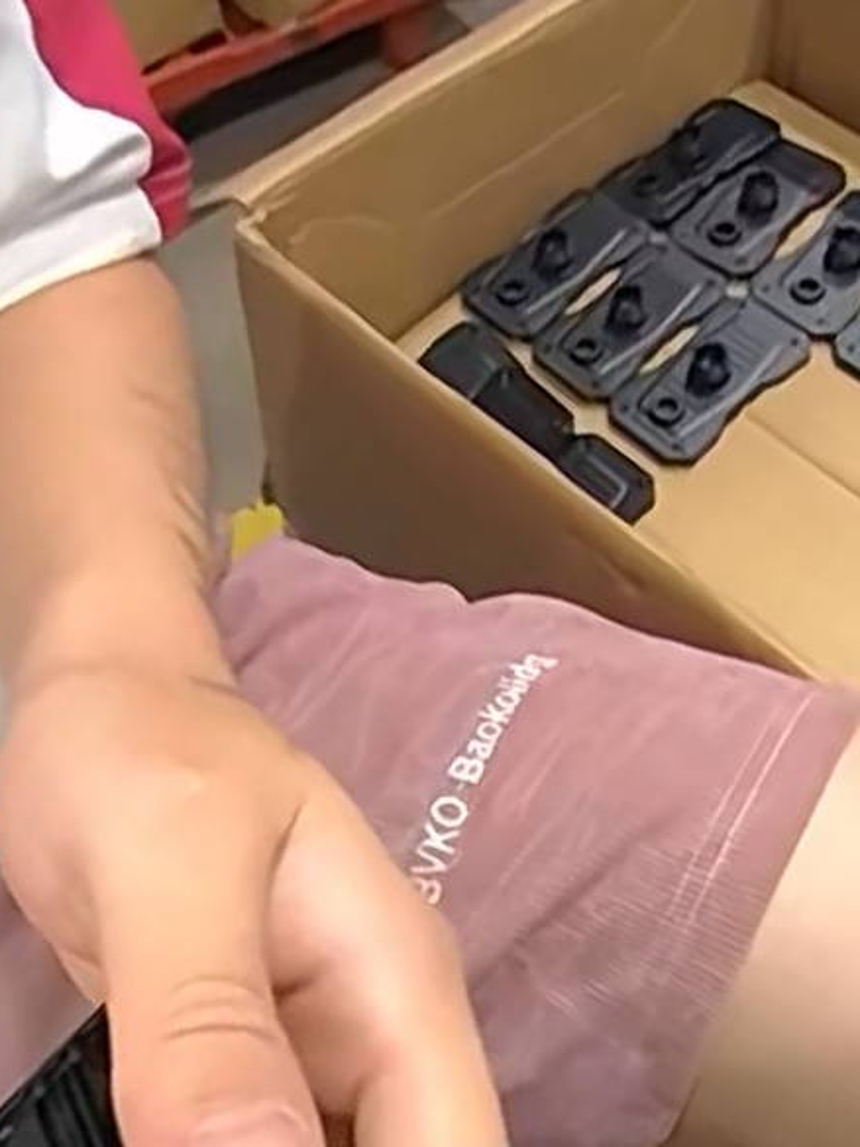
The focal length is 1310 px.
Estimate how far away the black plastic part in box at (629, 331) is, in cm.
73.9
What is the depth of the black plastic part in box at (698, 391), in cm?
70.8
